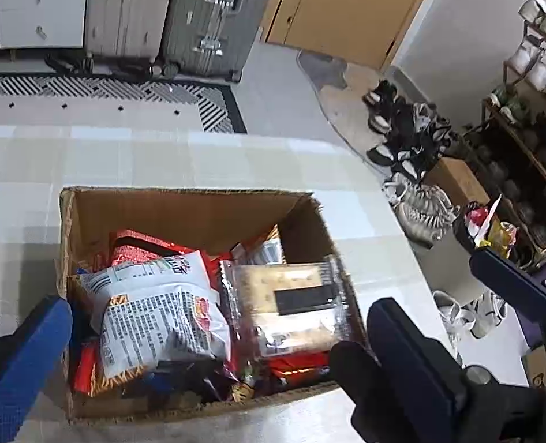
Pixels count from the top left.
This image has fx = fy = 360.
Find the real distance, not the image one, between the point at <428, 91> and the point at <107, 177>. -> 2545 mm
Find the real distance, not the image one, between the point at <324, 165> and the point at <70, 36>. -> 1232 mm
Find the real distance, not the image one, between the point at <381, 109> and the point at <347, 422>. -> 1961 mm
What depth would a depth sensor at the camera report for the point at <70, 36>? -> 1110 mm
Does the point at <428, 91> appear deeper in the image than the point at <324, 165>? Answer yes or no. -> Yes
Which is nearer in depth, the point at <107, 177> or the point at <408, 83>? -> The point at <107, 177>
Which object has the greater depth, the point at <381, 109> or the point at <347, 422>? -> The point at <381, 109>
